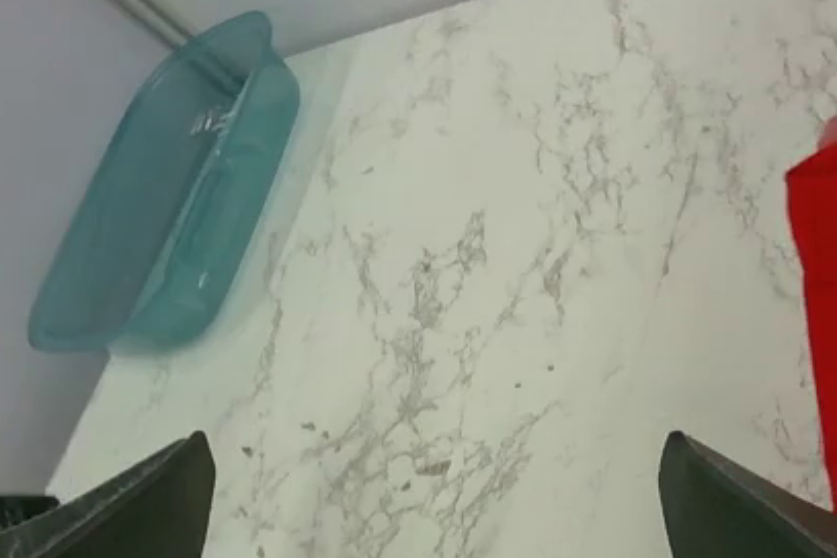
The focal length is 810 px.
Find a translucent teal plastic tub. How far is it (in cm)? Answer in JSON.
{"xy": [163, 228], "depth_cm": 86.4}
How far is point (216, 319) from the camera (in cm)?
71.4
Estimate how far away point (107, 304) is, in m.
0.821
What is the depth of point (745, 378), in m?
0.385
